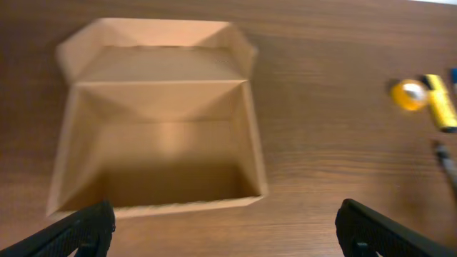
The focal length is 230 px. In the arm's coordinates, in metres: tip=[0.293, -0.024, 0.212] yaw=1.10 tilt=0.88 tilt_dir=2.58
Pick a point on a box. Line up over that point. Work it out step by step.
Box: at (159, 152)
Going straight down, the gripper lands at: (207, 226)
Offset right in the picture ~ -0.071 m
Offset up in the picture ~ 0.096 m
Picture right, in the arm's axes = (cos(yaw), sin(yaw)) = (cos(1.10), sin(1.10)) = (0.454, 0.891)
Picture up, in the arm's axes = (-sin(yaw), cos(yaw)) = (-0.891, 0.454)
Move = offset right * picture right + offset up * picture up = -0.071 * (0.454, 0.891) + 0.096 * (-0.891, 0.454) = (-0.118, -0.020) m
New position = tip + move = (0.293, -0.024) + (-0.118, -0.020) = (0.175, -0.044) m
Length of the move = sqrt((-0.118)**2 + (-0.020)**2) = 0.120 m
Already lined up (within 0.02 m)? 0.120 >= 0.02, so no
